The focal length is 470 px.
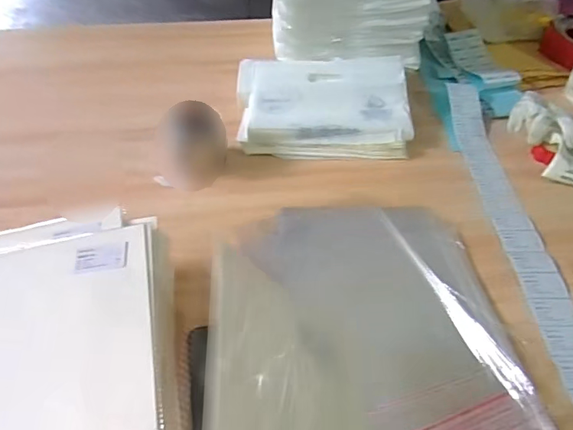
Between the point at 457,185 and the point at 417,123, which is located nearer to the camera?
the point at 457,185

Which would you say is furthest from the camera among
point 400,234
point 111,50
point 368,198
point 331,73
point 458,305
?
point 111,50

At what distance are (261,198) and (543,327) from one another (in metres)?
0.44

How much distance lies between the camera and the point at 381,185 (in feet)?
2.56

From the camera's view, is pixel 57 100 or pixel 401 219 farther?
pixel 57 100

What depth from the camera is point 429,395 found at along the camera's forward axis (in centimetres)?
53.4

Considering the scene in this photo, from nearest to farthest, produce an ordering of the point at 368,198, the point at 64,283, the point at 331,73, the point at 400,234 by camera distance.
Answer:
1. the point at 64,283
2. the point at 400,234
3. the point at 368,198
4. the point at 331,73

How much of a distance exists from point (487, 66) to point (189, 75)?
0.65 metres

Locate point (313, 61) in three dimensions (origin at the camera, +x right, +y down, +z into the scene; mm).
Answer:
(55, -315, 954)

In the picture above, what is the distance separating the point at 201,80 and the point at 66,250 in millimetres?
553

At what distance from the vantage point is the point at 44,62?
103.1 centimetres

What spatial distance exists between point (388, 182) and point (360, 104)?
182 millimetres

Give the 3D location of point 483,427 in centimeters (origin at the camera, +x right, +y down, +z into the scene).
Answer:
(20.9, 22.6, 49.6)

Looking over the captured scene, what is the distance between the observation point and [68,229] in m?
0.57

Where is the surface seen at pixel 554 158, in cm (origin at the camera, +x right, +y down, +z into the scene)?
(44.4, -9.4, 77.2)

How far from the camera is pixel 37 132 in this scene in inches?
34.71

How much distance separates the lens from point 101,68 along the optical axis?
1.01 m

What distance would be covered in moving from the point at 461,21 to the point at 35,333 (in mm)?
1166

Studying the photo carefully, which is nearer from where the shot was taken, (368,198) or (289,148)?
(368,198)

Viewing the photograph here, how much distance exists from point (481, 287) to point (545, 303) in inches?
3.20

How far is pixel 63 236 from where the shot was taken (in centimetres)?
57.0

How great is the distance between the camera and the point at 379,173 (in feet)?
2.63

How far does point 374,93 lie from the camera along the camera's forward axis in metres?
0.89
